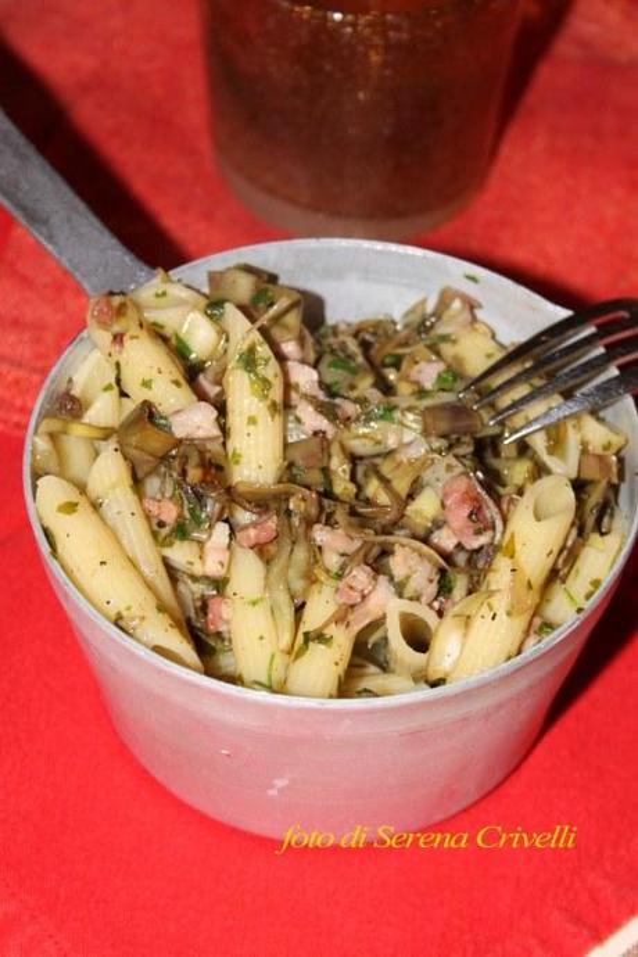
Q: What's the minimum gripper opening that fits around the fork tine at pixel column 540, row 368 (centimeters)?
A: 0.3 cm
Q: What is the direct line distance between the pasta in bowl at pixel column 316, row 490 and the fork tine at pixel column 540, row 368?
[a] 3.0 cm
[b] 5.6 cm
A: [b]
Q: Roughly how long would you say the pasta in bowl at pixel column 316, row 490 is?
[a] 6.3 cm
[b] 11.8 cm
[c] 3.4 cm
[d] 1.8 cm
A: [b]
